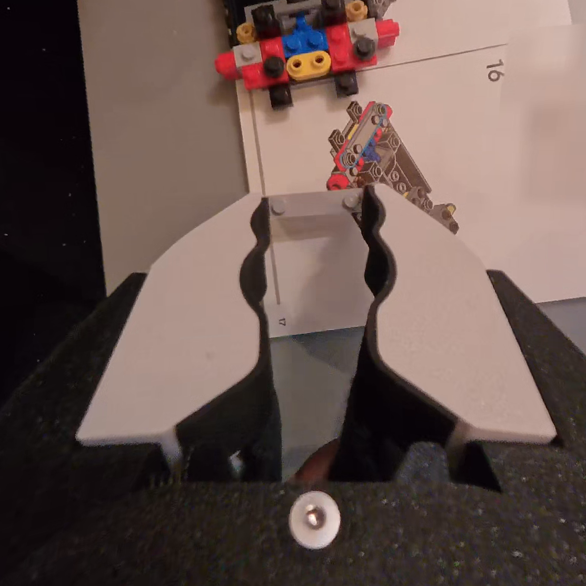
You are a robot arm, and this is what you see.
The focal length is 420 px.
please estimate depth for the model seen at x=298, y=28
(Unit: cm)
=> around 13.9 cm
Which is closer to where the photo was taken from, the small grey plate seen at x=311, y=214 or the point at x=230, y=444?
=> the point at x=230, y=444
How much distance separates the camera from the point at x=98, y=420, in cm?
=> around 7.1 cm
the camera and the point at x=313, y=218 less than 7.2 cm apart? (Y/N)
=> N
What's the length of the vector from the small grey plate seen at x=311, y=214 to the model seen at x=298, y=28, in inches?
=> around 2.7 in
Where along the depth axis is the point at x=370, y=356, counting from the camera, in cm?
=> around 7.6 cm
